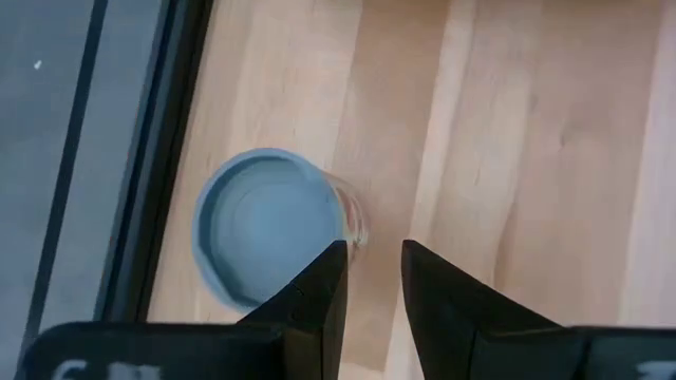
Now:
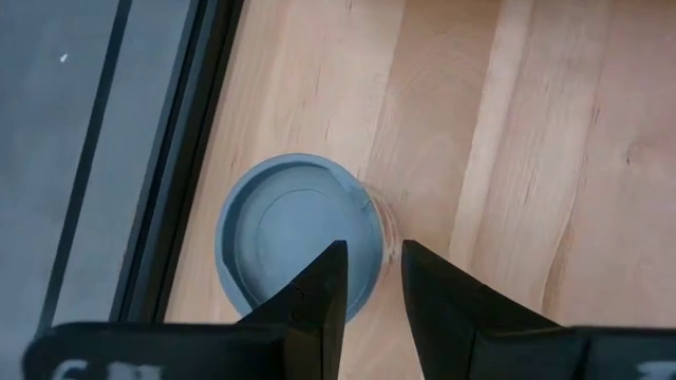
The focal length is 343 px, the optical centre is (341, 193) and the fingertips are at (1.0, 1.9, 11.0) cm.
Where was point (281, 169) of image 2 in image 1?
[252, 163]
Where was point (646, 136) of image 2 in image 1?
[577, 121]
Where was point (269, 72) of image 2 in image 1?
[239, 72]
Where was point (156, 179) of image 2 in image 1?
[135, 177]
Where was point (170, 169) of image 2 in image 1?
[147, 168]
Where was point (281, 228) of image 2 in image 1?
[255, 220]
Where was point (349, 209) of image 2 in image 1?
[315, 199]
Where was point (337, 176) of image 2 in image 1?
[304, 169]
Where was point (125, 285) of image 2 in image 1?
[108, 283]
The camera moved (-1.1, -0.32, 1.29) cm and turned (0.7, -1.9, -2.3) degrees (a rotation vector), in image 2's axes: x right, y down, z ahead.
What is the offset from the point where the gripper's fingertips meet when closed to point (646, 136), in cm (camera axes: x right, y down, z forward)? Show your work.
Match in image 1: (577, 121)
Lens distortion: small
Without the rotation = (577, 121) rotated by (-0.7, 1.9, 2.3) degrees = (596, 134)
Parallax in x = 596 - 646 = -50 px
Pixels from centre = 596 - 341 = 255 px
Depth = (focal length × move right - pixels from centre × move ahead) / parallax = (343 × (-1.1) - 255 × 1.29) / (-50) = (-377.3 - 328.95) / (-50) = -706.25 / (-50) = 14.1 cm
Right of the camera ≈ 12.7 cm
Down from the camera ≈ -2.4 cm
From the fingertips = (right, down, depth) - fingertips = (12.7, -2.4, 14.1) - (1.0, 1.9, 11.0) = (11.7, -4.3, 3.1) cm
Between the fingers? no
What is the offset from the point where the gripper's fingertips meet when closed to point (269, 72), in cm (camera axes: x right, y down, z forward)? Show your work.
Match in image 1: (239, 72)
Lens distortion: small
Without the rotation = (239, 72) rotated by (-0.7, 1.9, 2.3) degrees = (256, 74)
Parallax in x = 256 - 269 = -13 px
Pixels from centre = 256 - 341 = -85 px
Depth = (focal length × move right - pixels from centre × move ahead) / parallax = (343 × (-1.1) - (-85) × 1.29) / (-13) = (-377.3 - (-109.65)) / (-13) = -267.65 / (-13) = 20.6 cm
Right of the camera = (x - centre x) × depth / focal length = (269 - 341) × 20.6 / 343 = -4.3 cm
Down from the camera = (y - centre y) × depth / focal length = (72 - 193) × 20.6 / 343 = -7.3 cm
From the fingertips = (right, down, depth) - fingertips = (-4.3, -7.3, 20.6) - (1.0, 1.9, 11.0) = (-5.3, -9.2, 9.6) cm
Between the fingers? no
